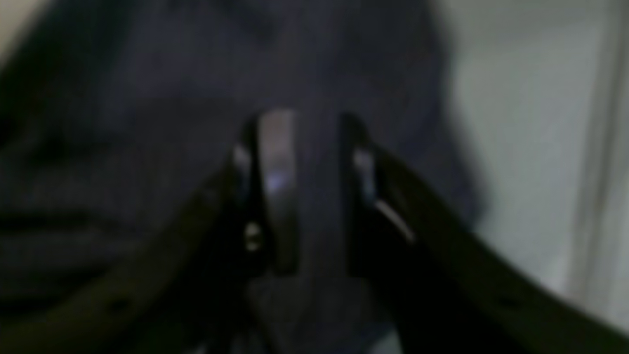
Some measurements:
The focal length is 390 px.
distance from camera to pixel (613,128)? 16.7 centimetres.
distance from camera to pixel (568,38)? 17.8 centimetres.
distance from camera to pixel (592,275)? 15.6 centimetres.
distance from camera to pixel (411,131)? 16.4 centimetres.
